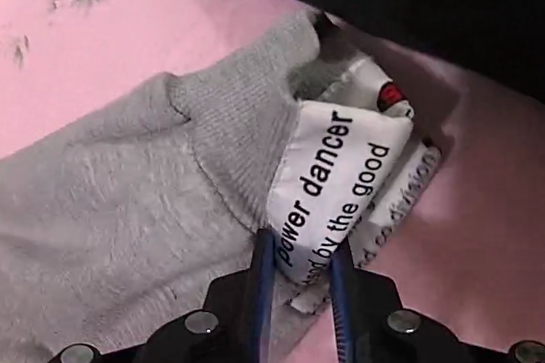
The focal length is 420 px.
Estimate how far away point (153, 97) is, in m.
0.136
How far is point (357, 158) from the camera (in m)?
0.111
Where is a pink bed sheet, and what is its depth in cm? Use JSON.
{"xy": [542, 232], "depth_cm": 10.5}
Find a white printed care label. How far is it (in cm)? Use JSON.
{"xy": [342, 151], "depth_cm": 11.1}
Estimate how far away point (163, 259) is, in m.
0.129
